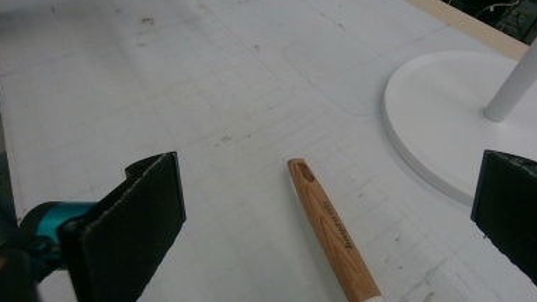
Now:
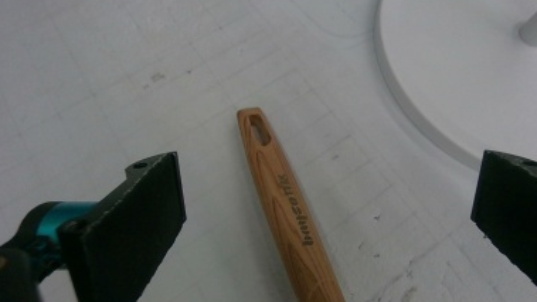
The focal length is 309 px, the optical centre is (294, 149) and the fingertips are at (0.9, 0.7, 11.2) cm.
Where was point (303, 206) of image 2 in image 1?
[342, 224]
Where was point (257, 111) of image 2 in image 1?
[302, 161]
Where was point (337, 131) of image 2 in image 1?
[361, 177]
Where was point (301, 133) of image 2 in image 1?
[334, 179]
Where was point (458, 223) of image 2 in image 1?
[460, 244]
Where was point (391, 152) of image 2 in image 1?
[402, 192]
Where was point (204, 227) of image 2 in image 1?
[263, 244]
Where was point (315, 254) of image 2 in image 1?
[354, 255]
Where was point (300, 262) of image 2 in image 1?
[345, 259]
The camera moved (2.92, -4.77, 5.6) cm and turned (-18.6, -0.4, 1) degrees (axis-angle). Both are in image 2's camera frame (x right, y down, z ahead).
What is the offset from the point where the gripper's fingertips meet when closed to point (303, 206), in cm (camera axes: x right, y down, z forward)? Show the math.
In image 1: (342, 224)
Lens distortion: small
With the camera's turn undone = (342, 224) rotated by (18.6, 0.4, -1) degrees = (343, 121)
Shift in y = 121 - 206 = -85 px
Pixels from centre = 121 - 149 = -28 px
Depth = (focal length * move down - pixels from centre * move ahead) / shift = (309 * (-4.77) - (-28) * 5.6) / (-85) = (-1473.93 - (-156.8)) / (-85) = -1317.13 / (-85) = 15.5 cm
Right of the camera = (x - centre x) * depth / focal length = (303 - 294) * 15.5 / 309 = 0.5 cm
Down from the camera = (y - centre y) * depth / focal length = (206 - 149) * 15.5 / 309 = 2.9 cm
From the fingertips = (right, down, depth) - fingertips = (0.5, 2.9, 15.5) - (0.9, 0.7, 11.2) = (-0.4, 2.2, 4.3) cm
Between the fingers? no
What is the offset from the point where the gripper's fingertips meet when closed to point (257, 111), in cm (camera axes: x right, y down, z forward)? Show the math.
In image 1: (302, 161)
Lens distortion: small
With the camera's turn undone = (302, 161) rotated by (18.6, 0.4, -1) degrees = (304, 58)
Shift in y = 58 - 111 = -53 px
Pixels from centre = 58 - 149 = -91 px
Depth = (focal length * move down - pixels from centre * move ahead) / shift = (309 * (-4.77) - (-91) * 5.6) / (-53) = (-1473.93 - (-509.6)) / (-53) = -964.33 / (-53) = 18.2 cm
Right of the camera = (x - centre x) * depth / focal length = (257 - 294) * 18.2 / 309 = -2.2 cm
Down from the camera = (y - centre y) * depth / focal length = (111 - 149) * 18.2 / 309 = -2.2 cm
From the fingertips = (right, down, depth) - fingertips = (-2.2, -2.2, 18.2) - (0.9, 0.7, 11.2) = (-3.1, -2.9, 7.0) cm
Between the fingers? no
